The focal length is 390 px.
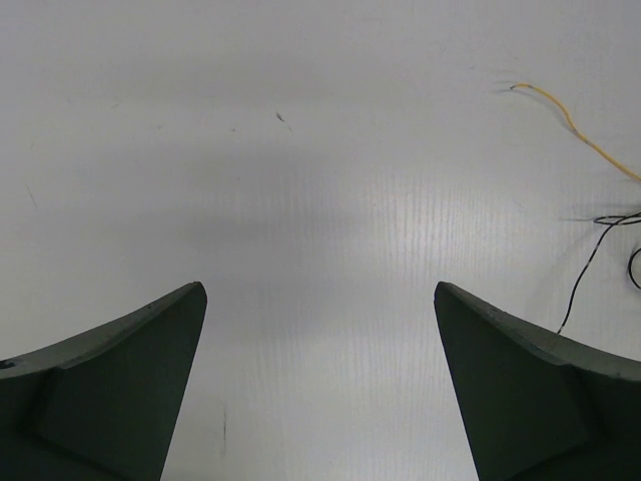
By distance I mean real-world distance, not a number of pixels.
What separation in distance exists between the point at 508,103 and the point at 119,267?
30.0 cm

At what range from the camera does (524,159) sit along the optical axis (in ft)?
0.88

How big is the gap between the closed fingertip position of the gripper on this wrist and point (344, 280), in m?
0.14

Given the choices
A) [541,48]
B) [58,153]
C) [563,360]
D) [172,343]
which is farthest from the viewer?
[58,153]

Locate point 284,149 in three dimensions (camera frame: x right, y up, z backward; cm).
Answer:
(-1.6, 7.1, -27.5)

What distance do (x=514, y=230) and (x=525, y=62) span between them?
0.381 feet

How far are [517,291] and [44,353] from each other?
0.929 feet

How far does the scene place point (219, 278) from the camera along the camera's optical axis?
28.6cm

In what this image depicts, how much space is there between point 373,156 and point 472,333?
0.18m

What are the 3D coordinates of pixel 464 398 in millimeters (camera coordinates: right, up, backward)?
(48, -45, -119)

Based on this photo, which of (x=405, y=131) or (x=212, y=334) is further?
(x=212, y=334)

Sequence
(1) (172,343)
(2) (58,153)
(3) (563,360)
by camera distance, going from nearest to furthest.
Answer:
(3) (563,360) < (1) (172,343) < (2) (58,153)

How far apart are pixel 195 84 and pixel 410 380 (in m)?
0.26

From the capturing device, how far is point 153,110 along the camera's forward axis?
27.7cm

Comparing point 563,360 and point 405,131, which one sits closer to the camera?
point 563,360

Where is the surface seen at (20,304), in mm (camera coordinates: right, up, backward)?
(-216, -40, -300)

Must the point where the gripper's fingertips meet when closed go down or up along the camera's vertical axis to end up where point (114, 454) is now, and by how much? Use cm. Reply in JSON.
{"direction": "down", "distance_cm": 2.8}

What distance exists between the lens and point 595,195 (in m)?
0.27

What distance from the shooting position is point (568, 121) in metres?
0.26

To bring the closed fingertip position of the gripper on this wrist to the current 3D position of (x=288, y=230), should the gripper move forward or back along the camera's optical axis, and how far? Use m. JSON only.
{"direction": "forward", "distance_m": 0.131}

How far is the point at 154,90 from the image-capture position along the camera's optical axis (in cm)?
27.5

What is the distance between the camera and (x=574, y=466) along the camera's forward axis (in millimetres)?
68

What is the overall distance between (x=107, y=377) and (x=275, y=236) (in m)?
0.20

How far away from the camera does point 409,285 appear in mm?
281

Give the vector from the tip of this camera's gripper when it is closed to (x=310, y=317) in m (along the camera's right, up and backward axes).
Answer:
(0.004, -0.031, -0.137)

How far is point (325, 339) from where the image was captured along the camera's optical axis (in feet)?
0.95

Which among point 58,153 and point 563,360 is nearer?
point 563,360
